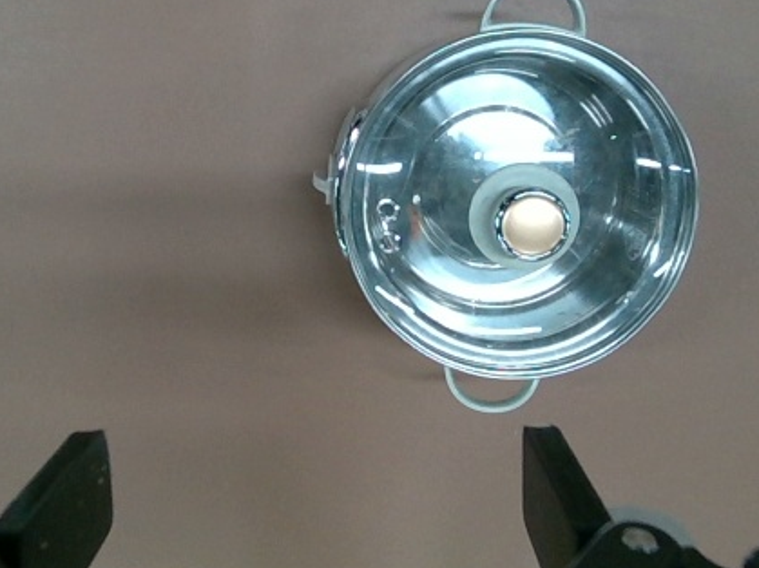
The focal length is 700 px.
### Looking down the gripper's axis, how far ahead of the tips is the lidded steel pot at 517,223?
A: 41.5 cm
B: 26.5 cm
B

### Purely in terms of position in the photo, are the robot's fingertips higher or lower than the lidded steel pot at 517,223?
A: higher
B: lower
B

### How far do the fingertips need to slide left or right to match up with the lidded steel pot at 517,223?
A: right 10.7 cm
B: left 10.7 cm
A

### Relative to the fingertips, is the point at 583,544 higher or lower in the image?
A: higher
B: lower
B

